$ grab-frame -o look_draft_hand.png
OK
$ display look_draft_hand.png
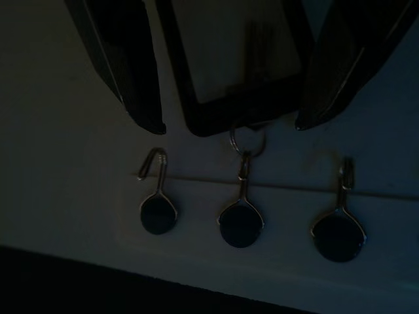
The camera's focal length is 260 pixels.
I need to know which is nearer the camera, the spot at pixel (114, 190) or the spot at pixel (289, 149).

the spot at pixel (289, 149)

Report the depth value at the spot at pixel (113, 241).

~14.6 cm

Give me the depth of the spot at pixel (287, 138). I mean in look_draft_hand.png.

~11.8 cm

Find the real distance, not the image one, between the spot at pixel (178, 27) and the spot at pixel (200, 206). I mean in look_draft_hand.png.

~9.3 cm

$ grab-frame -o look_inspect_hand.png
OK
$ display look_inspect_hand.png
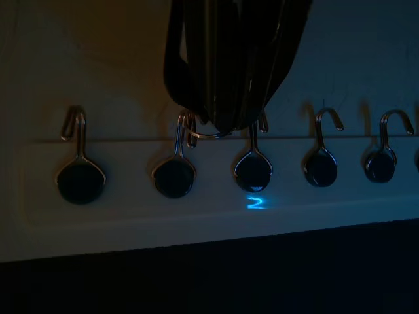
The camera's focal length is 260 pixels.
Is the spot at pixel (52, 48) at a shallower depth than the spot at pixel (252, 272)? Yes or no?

yes

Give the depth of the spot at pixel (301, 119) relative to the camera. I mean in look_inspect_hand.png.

~14.6 cm

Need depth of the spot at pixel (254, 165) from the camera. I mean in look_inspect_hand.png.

~13.9 cm

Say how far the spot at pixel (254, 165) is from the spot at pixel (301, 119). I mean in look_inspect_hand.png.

~3.9 cm

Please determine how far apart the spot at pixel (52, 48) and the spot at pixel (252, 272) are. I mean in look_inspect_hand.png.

~15.2 cm

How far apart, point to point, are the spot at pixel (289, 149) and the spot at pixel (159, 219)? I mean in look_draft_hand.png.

~7.3 cm

